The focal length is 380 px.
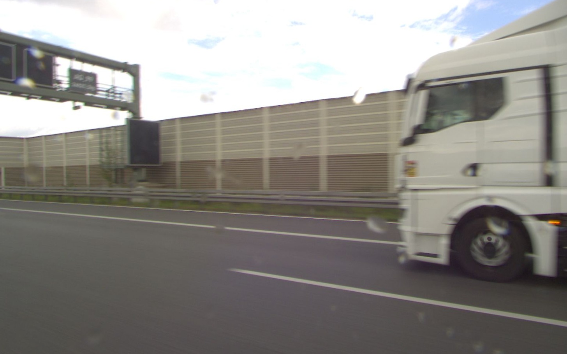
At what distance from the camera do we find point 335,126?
69.0 feet

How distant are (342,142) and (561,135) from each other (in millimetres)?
15933

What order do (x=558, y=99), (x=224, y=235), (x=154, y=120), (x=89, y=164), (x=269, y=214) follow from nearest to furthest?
(x=558, y=99) → (x=224, y=235) → (x=269, y=214) → (x=154, y=120) → (x=89, y=164)

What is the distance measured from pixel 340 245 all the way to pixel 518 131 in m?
4.36

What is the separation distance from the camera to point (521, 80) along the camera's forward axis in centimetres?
515

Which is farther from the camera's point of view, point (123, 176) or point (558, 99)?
point (123, 176)

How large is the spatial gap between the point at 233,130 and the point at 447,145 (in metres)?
20.5

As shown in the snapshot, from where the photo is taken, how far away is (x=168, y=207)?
2051cm

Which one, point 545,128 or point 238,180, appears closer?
point 545,128

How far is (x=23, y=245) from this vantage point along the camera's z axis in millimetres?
8849

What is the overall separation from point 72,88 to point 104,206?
26.2 ft

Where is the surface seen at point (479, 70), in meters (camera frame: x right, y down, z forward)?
(2.91, -1.51, 5.54)

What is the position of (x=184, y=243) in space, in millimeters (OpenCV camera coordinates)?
(-2298, 1490, 9042)

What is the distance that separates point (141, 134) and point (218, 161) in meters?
5.51

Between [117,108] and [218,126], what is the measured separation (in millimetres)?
7447

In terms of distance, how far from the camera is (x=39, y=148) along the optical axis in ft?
133

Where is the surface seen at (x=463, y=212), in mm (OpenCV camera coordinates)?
(2699, 514, 5603)

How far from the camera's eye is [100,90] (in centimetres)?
2623

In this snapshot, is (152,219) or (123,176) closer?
(152,219)

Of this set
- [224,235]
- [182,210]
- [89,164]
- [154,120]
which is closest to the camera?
[224,235]

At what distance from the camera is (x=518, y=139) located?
521 centimetres

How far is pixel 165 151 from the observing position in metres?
29.2

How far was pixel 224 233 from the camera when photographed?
10498 millimetres
